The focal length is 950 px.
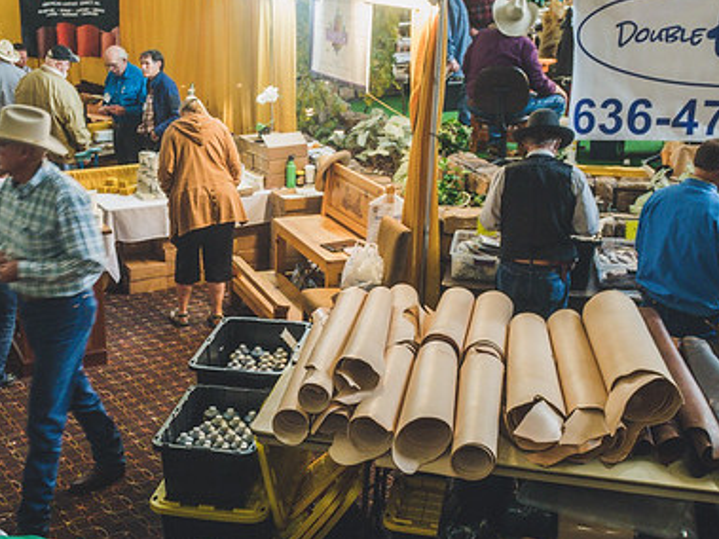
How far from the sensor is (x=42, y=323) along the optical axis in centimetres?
399

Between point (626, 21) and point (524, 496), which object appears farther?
point (626, 21)

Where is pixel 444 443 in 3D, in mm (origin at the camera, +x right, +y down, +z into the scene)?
(280, 588, 3257)

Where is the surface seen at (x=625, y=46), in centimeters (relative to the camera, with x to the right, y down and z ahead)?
(124, -106, 485)

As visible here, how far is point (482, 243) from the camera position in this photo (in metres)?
6.02

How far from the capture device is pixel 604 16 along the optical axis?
4827mm

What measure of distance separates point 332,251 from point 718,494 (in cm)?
388

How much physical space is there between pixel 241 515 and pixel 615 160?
679 centimetres

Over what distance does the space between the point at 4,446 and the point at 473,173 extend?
3.82 meters

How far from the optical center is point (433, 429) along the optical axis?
327cm

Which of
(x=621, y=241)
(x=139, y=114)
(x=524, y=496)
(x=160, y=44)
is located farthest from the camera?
(x=160, y=44)

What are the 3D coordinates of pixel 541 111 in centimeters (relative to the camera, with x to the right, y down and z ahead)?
(89, -79, 500)

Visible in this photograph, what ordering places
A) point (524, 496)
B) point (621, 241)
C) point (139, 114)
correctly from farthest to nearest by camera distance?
point (139, 114), point (621, 241), point (524, 496)

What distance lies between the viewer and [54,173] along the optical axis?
3.99m

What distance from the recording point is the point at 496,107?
7.03m

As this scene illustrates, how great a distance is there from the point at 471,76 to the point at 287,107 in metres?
2.53

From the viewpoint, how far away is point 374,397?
337 centimetres

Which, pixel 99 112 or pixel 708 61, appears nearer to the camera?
pixel 708 61

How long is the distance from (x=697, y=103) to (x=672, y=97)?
4.4 inches

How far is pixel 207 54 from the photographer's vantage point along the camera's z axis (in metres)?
11.6

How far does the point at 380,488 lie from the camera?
163 inches

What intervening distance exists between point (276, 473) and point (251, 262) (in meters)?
4.05

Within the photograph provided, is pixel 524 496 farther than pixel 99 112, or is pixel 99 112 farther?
pixel 99 112
